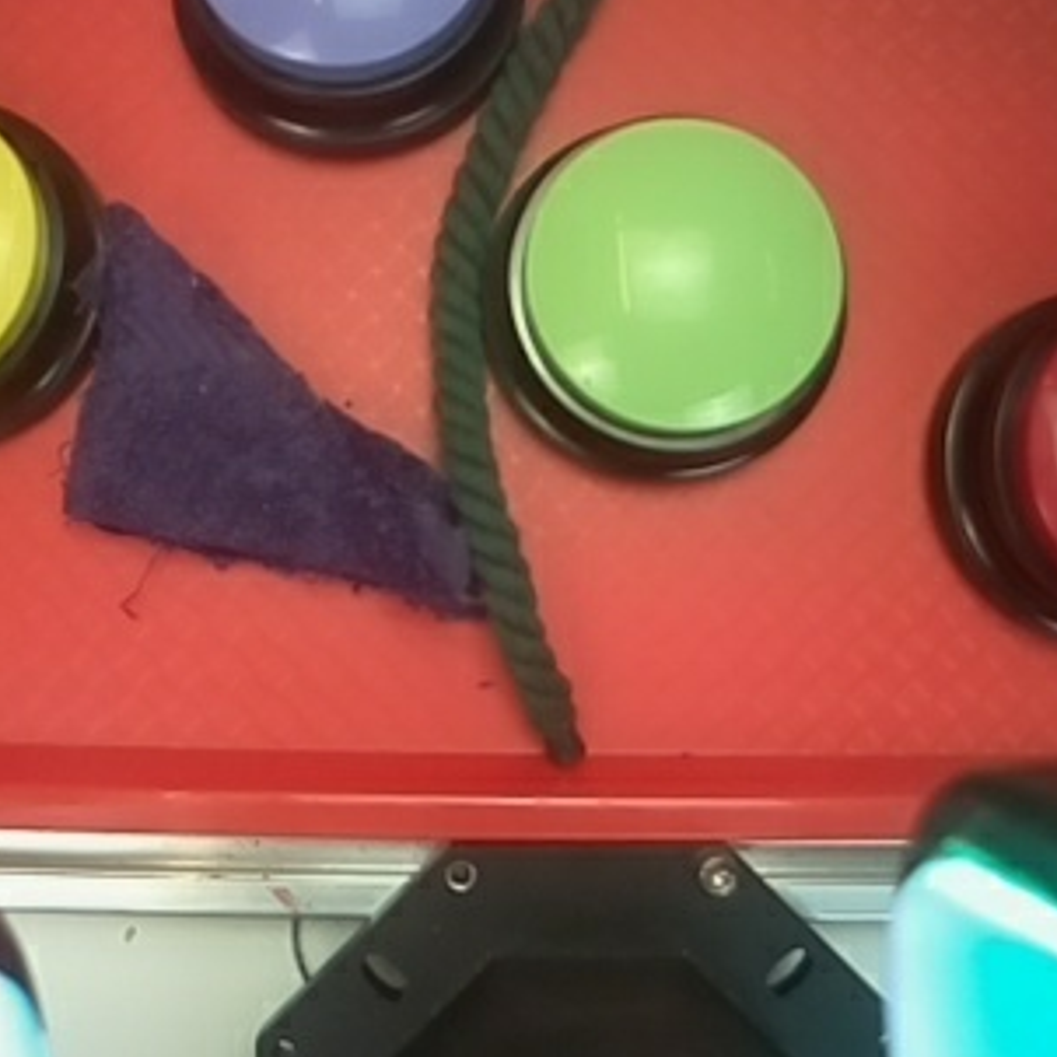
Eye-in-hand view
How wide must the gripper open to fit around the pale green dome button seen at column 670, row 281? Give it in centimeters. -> roughly 7.9cm
